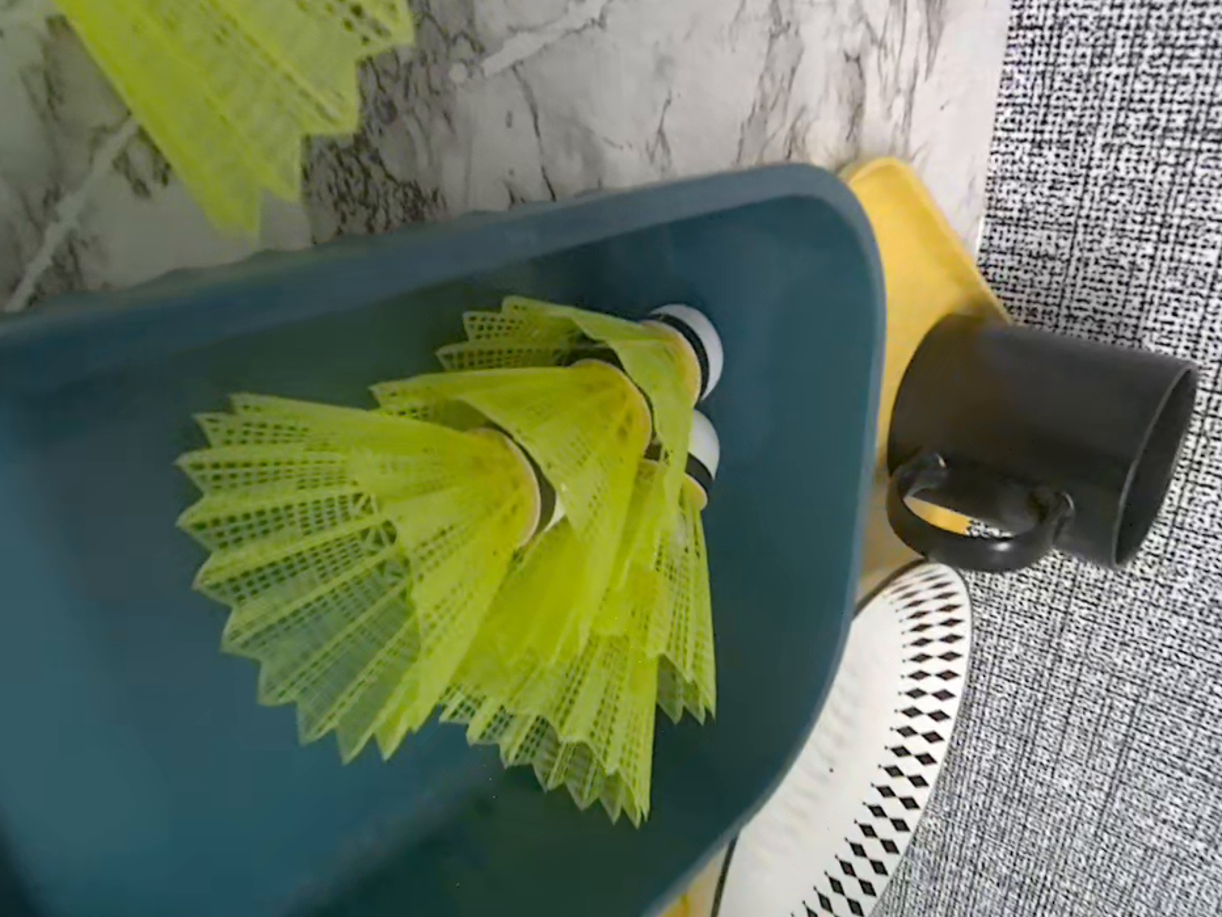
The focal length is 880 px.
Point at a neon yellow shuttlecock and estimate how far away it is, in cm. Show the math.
Position in the image: (366, 518)
Edges: (179, 465), (479, 630)
Size in the image = √((479 - 179)² + (630 - 465)²) = 342 px
Physical size ≈ 6.2 cm
Depth = focal length × physical size / size in the image = 880 × 6.2 / 342 = 16.0 cm
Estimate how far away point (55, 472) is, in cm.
14.6
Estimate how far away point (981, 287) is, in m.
0.371
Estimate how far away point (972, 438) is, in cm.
35.5
